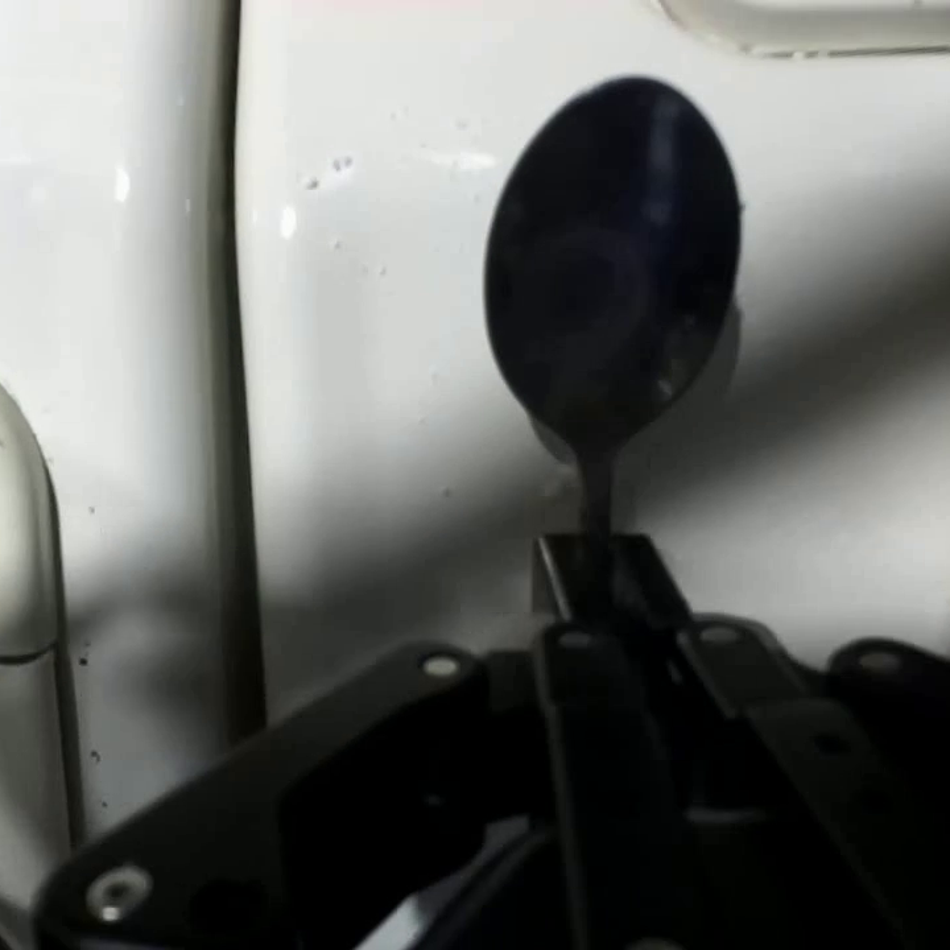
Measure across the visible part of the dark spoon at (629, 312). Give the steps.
Actual span ≈ 4.0 cm
Edges: (490, 235), (708, 357)
Span in pixels = √((708 - 490)² + (357 - 235)²) = 250 px
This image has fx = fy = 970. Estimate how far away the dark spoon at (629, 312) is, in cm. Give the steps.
Distance = focal length × actual span / span in pixels = 970 × 4.0 / 250 = 15.5 cm
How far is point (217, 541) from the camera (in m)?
0.184
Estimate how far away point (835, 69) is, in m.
0.179
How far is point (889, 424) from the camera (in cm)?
18.4
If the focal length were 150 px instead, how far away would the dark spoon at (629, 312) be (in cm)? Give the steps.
Distance = focal length × actual span / span in pixels = 150 × 4.0 / 250 = 2.4 cm
